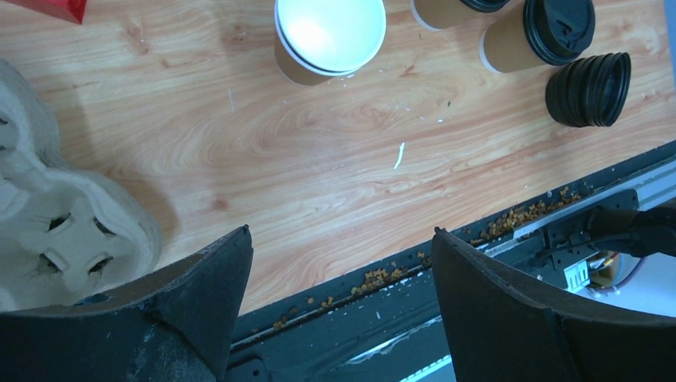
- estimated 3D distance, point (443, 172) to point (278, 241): 0.218 metres
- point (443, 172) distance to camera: 0.430 metres
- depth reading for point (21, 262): 0.248 metres
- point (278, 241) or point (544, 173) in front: point (278, 241)
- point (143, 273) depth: 0.245 metres
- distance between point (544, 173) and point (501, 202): 0.088 metres
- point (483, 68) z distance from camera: 0.446 metres
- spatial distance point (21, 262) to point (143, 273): 0.092 metres
